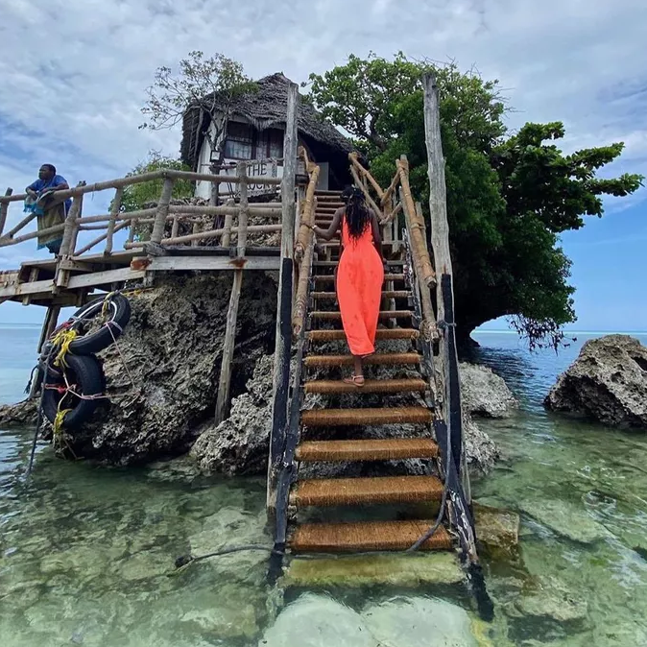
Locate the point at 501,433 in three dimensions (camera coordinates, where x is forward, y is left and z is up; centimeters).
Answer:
(768, -328, -200)

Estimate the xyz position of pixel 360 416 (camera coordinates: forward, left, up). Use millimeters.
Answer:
(4124, -366, -899)

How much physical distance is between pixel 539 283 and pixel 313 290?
9715mm

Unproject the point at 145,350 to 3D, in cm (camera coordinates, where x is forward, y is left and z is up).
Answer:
(688, 290, -43)

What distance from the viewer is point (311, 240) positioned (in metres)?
6.17

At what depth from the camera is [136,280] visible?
7.79 m

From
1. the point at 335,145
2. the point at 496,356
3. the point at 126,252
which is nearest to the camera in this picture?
the point at 126,252

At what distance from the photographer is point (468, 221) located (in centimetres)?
982

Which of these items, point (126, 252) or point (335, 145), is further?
point (335, 145)

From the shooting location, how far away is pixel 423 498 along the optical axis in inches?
139

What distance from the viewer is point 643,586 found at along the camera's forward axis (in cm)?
336

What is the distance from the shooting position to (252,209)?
7.25m

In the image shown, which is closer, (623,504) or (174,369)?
(623,504)

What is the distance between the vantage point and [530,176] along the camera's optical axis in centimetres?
1139

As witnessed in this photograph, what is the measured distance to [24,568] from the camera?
12.4ft

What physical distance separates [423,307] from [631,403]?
238 inches

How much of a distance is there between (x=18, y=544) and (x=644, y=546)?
5943 mm

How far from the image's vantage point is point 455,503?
11.4 feet

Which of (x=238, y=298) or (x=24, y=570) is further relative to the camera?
(x=238, y=298)

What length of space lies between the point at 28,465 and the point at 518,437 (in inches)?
318

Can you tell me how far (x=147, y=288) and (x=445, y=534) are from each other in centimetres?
622

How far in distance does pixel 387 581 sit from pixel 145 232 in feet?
34.3

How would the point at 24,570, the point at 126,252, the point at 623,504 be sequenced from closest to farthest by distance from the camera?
the point at 24,570
the point at 623,504
the point at 126,252
